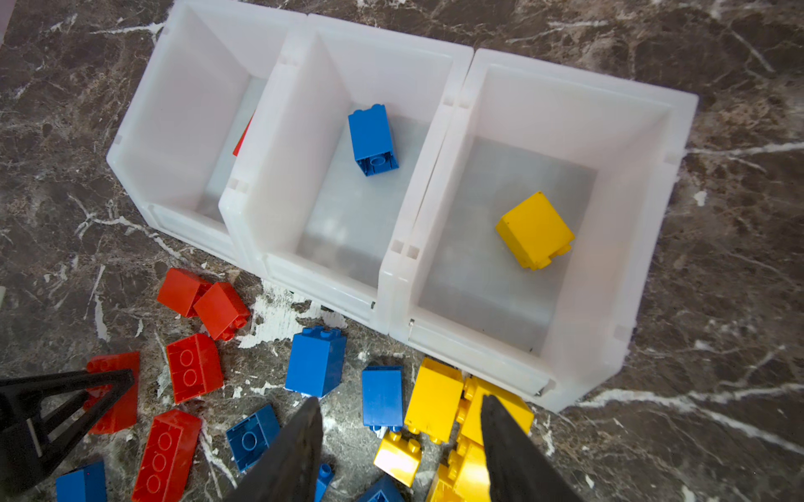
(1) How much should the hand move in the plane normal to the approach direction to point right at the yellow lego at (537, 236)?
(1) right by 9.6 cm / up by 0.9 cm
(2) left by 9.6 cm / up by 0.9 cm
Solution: (1)
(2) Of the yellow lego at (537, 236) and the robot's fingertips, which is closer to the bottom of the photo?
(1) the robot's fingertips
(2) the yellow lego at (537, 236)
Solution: (1)
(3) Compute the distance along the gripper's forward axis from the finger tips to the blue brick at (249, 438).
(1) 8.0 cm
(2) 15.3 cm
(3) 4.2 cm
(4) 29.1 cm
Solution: (1)
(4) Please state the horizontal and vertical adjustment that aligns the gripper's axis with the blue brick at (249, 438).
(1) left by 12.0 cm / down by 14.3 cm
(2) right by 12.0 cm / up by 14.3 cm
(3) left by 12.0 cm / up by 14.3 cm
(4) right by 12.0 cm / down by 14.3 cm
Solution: (1)
